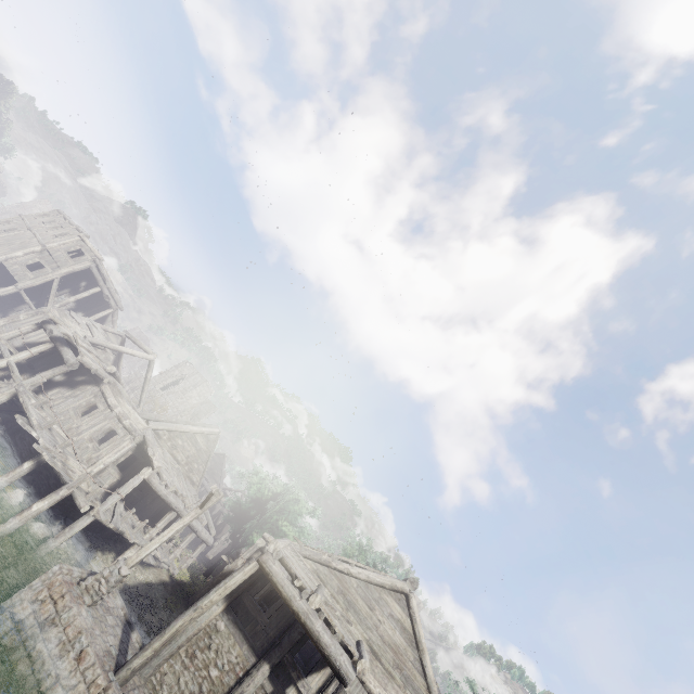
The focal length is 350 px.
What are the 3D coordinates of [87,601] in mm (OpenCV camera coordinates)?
(-8081, 7912, 10797)

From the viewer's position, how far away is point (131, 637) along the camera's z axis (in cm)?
1234

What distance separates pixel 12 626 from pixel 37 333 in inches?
744

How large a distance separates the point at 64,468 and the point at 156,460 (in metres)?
3.45

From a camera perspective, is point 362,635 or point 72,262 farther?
point 72,262

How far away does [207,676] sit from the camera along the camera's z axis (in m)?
11.6

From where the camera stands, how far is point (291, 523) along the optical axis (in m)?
34.5

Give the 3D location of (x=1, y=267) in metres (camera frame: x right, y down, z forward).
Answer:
(-28.21, -6.51, 28.34)

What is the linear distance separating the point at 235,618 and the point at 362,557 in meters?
22.5

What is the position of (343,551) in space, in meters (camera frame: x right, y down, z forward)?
(-0.34, 18.56, 31.52)

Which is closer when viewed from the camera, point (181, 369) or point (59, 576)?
point (59, 576)

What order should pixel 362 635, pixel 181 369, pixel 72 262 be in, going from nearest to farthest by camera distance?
pixel 362 635 → pixel 72 262 → pixel 181 369

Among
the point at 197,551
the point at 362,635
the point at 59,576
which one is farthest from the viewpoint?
the point at 197,551

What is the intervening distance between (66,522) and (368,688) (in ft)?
48.2

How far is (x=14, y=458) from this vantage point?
16.2 meters

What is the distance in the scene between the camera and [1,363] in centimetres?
1761

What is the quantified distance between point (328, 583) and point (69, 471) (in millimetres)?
11956

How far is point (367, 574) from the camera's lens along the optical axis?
45.5ft

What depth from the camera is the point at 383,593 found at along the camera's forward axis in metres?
13.7

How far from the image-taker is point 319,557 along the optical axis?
14.1 metres

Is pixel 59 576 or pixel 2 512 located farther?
pixel 2 512

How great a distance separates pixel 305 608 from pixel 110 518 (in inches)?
399

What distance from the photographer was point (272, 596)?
2456 centimetres
